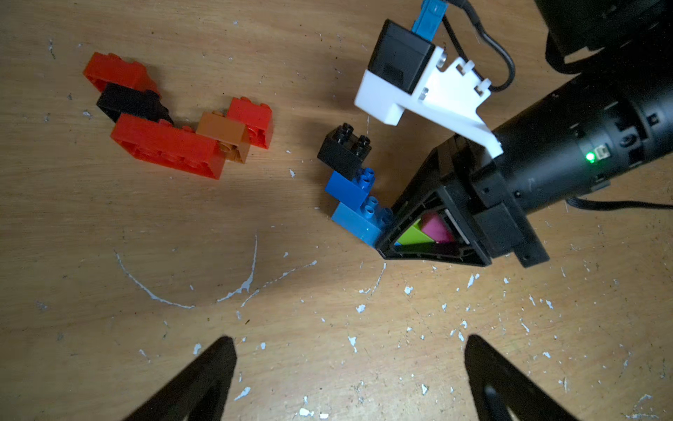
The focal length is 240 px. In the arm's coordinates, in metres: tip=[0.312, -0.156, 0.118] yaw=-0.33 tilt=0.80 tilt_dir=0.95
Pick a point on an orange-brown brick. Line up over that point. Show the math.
Orange-brown brick: at (226, 137)
Going straight down, the gripper lands at: (306, 316)
Gap right in the picture ≈ -0.072 m
Gap up in the picture ≈ 0.127 m
Picture right, in the arm's axes = (cos(yaw), sin(yaw)) = (cos(-0.33), sin(-0.33)) = (0.946, -0.324)
Picture up, in the arm's axes = (-sin(yaw), cos(yaw)) = (0.324, 0.946)
Move = gap right × picture right + gap up × picture up = -0.072 × (0.946, -0.324) + 0.127 × (0.324, 0.946) = (-0.027, 0.143) m
New position = tip + move = (0.312, -0.156) + (-0.027, 0.143) = (0.285, -0.013) m
Length of the move = √((-0.027)² + 0.143²) = 0.146 m
Lined up to begin with (within 0.02 m)? 0.146 ≥ 0.02, so no
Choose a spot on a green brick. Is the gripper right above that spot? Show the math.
Green brick: at (413, 235)
Going straight down, the gripper lands at: (306, 316)
Gap right in the picture ≈ 0.068 m
Gap up in the picture ≈ 0.056 m
Picture right, in the arm's axes = (cos(yaw), sin(yaw)) = (cos(-0.33), sin(-0.33)) = (0.946, -0.324)
Picture up, in the arm's axes = (-sin(yaw), cos(yaw)) = (0.324, 0.946)
Move = gap right × picture right + gap up × picture up = 0.068 × (0.946, -0.324) + 0.056 × (0.324, 0.946) = (0.082, 0.031) m
New position = tip + move = (0.312, -0.156) + (0.082, 0.031) = (0.394, -0.125) m
Length of the move = √(0.082² + 0.031²) = 0.088 m
Lined up (within 0.02 m)? 0.088 ≥ 0.02, so no
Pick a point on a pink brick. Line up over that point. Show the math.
Pink brick: at (434, 226)
Going straight down, the gripper lands at: (306, 316)
Gap right in the picture ≈ 0.076 m
Gap up in the picture ≈ 0.059 m
Picture right, in the arm's axes = (cos(yaw), sin(yaw)) = (cos(-0.33), sin(-0.33)) = (0.946, -0.324)
Picture up, in the arm's axes = (-sin(yaw), cos(yaw)) = (0.324, 0.946)
Move = gap right × picture right + gap up × picture up = 0.076 × (0.946, -0.324) + 0.059 × (0.324, 0.946) = (0.091, 0.031) m
New position = tip + move = (0.312, -0.156) + (0.091, 0.031) = (0.403, -0.125) m
Length of the move = √(0.091² + 0.031²) = 0.096 m
Lined up to begin with (within 0.02 m)? 0.096 ≥ 0.02, so no
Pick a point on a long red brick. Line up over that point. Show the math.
Long red brick: at (167, 147)
Going straight down, the gripper lands at: (306, 316)
Gap right in the picture ≈ -0.109 m
Gap up in the picture ≈ 0.113 m
Picture right, in the arm's axes = (cos(yaw), sin(yaw)) = (cos(-0.33), sin(-0.33)) = (0.946, -0.324)
Picture up, in the arm's axes = (-sin(yaw), cos(yaw)) = (0.324, 0.946)
Move = gap right × picture right + gap up × picture up = -0.109 × (0.946, -0.324) + 0.113 × (0.324, 0.946) = (-0.067, 0.142) m
New position = tip + move = (0.312, -0.156) + (-0.067, 0.142) = (0.245, -0.014) m
Length of the move = √((-0.067)² + 0.142²) = 0.157 m
Lined up to begin with (within 0.02 m)? 0.157 ≥ 0.02, so no
